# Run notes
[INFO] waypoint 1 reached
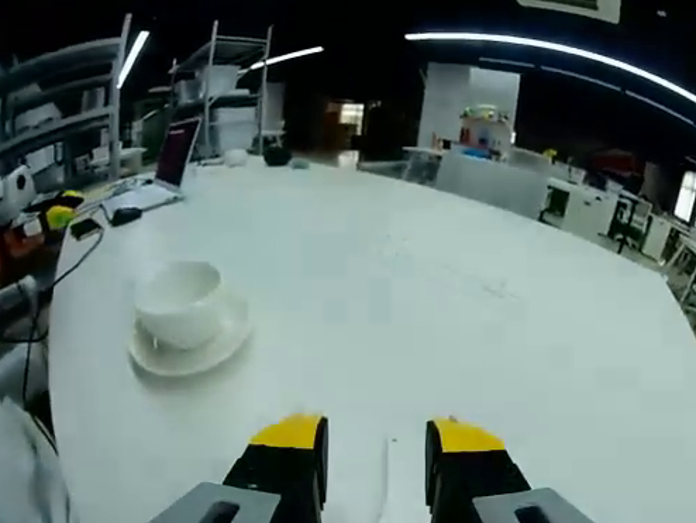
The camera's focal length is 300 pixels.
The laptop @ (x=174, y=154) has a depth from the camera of 85 centimeters.
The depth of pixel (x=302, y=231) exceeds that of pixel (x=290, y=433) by 50 centimeters.
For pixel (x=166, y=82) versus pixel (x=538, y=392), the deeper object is pixel (x=166, y=82).
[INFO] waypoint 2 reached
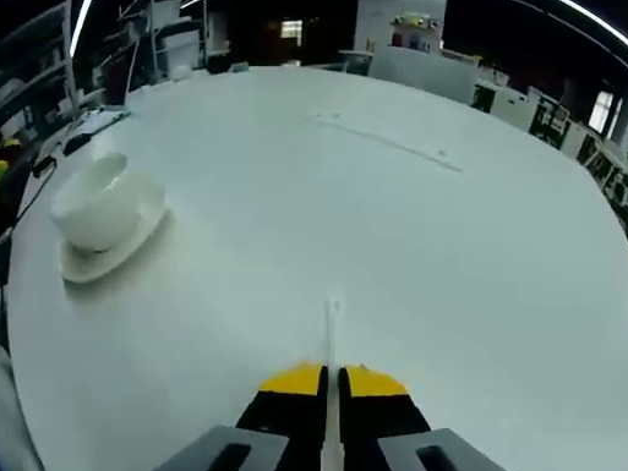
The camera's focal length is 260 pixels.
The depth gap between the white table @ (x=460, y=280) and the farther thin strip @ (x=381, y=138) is 19 centimeters.
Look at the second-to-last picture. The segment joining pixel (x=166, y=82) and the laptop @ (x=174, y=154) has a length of 567 centimeters.
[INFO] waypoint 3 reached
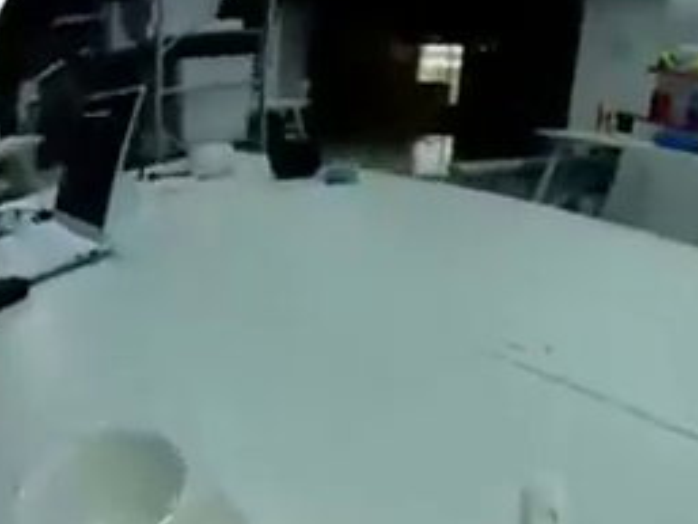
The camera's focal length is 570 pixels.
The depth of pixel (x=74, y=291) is 73 centimeters.
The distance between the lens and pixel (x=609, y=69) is 507 centimeters.
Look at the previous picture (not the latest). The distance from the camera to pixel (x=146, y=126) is 49 centimeters.
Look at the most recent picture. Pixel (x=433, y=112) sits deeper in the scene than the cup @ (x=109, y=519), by 536 centimeters.
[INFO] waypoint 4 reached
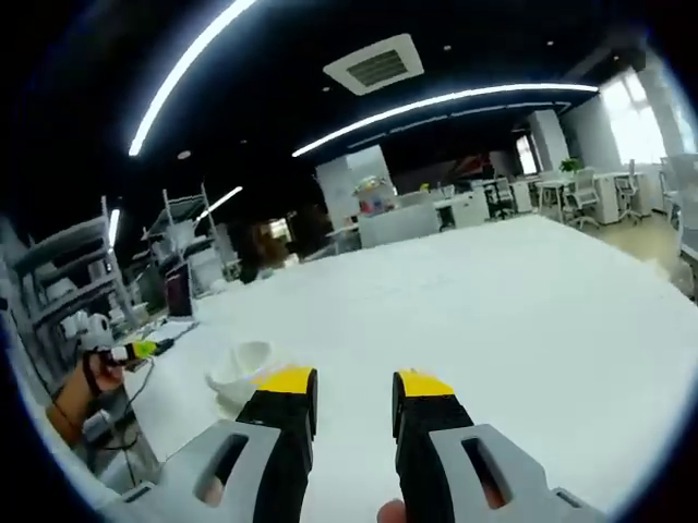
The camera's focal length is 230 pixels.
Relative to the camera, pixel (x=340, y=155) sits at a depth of 538 centimeters.
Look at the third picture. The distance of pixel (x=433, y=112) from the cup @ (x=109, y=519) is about 568 centimeters.
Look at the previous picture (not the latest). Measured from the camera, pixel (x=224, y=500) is 33 centimeters away.
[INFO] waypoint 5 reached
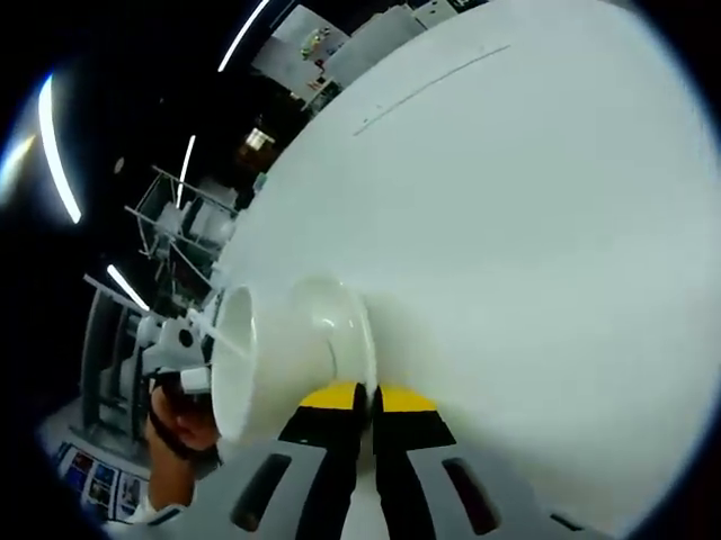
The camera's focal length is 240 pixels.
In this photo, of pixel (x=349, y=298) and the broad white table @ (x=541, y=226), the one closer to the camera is the broad white table @ (x=541, y=226).
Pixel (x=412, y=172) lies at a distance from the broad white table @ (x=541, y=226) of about 13 centimeters.
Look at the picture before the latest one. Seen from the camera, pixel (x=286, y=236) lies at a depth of 552 centimeters.
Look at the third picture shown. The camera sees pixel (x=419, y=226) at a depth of 95 centimeters.
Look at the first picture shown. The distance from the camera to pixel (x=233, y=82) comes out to 246 centimeters.
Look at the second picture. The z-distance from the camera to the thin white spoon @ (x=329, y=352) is 15 centimeters.
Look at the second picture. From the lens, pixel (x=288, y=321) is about 16 centimeters away.
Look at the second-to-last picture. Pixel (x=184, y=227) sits 241 centimeters from the camera.
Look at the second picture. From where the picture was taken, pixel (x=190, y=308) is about 17 centimeters away.
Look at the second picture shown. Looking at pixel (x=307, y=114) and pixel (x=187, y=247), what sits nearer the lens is pixel (x=187, y=247).
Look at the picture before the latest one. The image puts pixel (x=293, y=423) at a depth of 6 centimeters.
